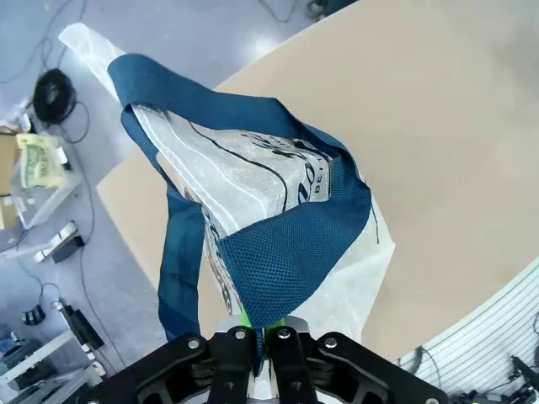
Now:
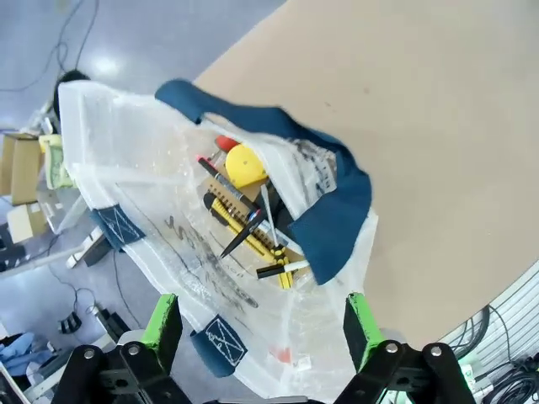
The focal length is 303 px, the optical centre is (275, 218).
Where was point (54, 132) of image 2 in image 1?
[31, 129]
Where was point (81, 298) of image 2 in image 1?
[46, 292]
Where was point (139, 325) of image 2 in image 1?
[102, 324]
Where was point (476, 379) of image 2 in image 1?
out of view
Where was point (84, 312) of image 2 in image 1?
[49, 306]
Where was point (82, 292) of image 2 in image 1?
[47, 287]
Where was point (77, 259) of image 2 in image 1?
[45, 255]
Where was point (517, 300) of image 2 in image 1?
[450, 344]
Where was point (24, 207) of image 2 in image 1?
out of view
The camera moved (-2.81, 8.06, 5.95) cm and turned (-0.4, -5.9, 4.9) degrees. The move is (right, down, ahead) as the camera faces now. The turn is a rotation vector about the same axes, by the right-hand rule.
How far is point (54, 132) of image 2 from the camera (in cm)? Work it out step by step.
Same point in image 1: (31, 129)
Lens distortion: too large to triangulate
Depth by eye ≈ 134.5 cm
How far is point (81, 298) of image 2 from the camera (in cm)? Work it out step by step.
Same point in image 1: (46, 292)
Lens distortion: too large to triangulate
Depth by eye ≈ 162.3 cm
